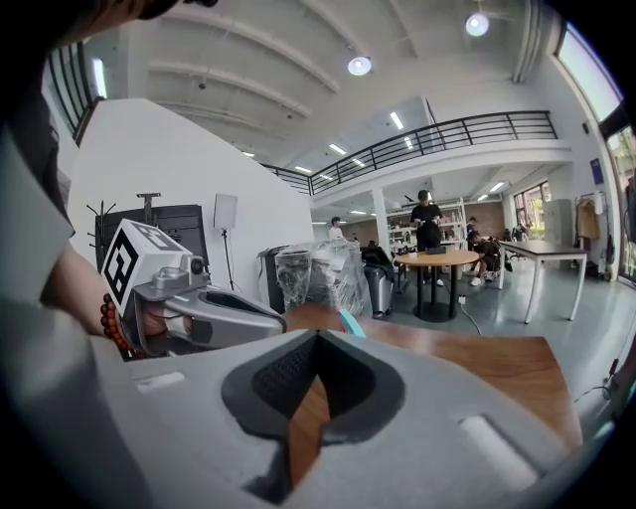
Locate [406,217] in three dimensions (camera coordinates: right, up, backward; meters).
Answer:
(2.258, 1.011, -3.473)

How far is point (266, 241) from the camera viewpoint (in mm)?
2194

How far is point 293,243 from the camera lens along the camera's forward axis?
2.652 m

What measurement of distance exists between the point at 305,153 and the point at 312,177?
3.040 feet

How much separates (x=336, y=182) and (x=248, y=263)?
3873 millimetres

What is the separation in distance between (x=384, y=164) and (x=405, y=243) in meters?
2.221

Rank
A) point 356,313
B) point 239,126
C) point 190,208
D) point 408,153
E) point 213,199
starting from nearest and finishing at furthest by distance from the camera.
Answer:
point 356,313 < point 190,208 < point 213,199 < point 408,153 < point 239,126

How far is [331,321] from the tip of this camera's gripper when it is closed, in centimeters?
51.3

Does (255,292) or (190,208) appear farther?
(255,292)

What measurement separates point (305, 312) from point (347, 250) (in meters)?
0.582

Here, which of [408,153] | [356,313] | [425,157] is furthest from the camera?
[408,153]

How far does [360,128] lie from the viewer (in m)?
3.808

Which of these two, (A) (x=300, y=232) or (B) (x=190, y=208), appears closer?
(B) (x=190, y=208)

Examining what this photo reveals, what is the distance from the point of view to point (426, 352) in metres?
0.305

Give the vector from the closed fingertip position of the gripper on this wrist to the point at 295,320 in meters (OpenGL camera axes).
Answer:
(-0.096, -0.224, -0.504)

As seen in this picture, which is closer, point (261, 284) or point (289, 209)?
point (261, 284)

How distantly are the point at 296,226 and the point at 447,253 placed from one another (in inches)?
95.76

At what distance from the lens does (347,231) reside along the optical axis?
569.2 cm

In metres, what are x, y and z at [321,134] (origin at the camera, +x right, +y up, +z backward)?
(0.066, 3.919, -4.031)

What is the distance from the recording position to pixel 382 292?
1.567m

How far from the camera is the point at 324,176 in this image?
4604 mm

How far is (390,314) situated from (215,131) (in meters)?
6.315

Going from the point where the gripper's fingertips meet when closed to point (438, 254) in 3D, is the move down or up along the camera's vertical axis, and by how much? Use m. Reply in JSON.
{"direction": "up", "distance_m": 0.082}

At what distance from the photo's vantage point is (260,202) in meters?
2.170

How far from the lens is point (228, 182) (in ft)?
5.696

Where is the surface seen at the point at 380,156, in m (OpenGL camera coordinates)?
(1.585, 2.610, -3.325)

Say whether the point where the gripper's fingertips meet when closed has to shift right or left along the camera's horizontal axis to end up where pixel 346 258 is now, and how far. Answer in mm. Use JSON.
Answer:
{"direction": "right", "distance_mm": 196}
